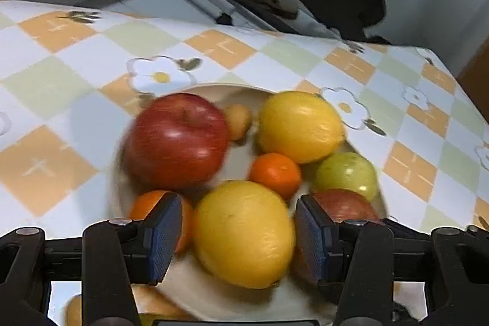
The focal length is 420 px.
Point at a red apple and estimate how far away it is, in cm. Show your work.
Pixel: (177, 144)
Edge pixels: (131, 128), (224, 156)
Apparent size = sqrt((224 - 131)^2 + (156 - 128)^2) = 97 px
Actual size: about 5.7 cm
Depth = focal length * actual size / apparent size = 420 * 5.7 / 97 = 24.7 cm
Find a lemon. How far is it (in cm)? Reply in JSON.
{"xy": [243, 225], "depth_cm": 21.1}
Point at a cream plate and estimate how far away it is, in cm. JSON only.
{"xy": [189, 286], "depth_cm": 22.7}
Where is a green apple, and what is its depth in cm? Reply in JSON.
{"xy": [350, 171], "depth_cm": 28.1}
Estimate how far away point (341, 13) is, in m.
1.201
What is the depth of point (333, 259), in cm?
10.4
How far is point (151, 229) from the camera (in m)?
0.109
